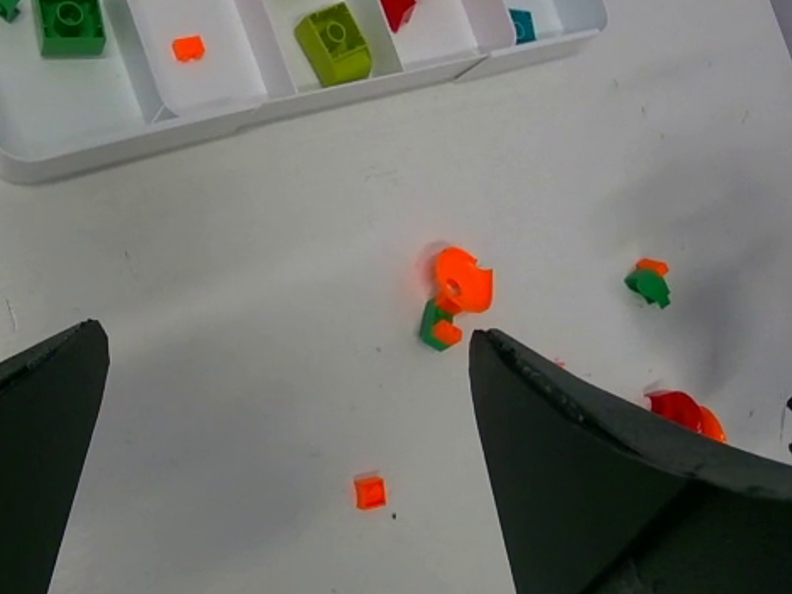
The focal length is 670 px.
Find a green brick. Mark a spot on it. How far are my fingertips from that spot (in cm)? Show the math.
Where the fingertips would meet: pixel (286, 338), depth ≈ 14.9 cm
Green brick: pixel (332, 39), depth ≈ 40.7 cm
Forward = object depth - fingertip depth = 40.7 - 14.9 = 25.8 cm
Right of the fingertips ≈ 1.8 cm
Down from the fingertips ≈ -15.3 cm
Distance = √(forward² + right² + down²) = √(25.8² + 1.8² + (-15.3)²) = 30.0 cm
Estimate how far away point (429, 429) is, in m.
0.425
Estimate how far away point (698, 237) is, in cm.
57.6
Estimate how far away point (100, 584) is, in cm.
32.7
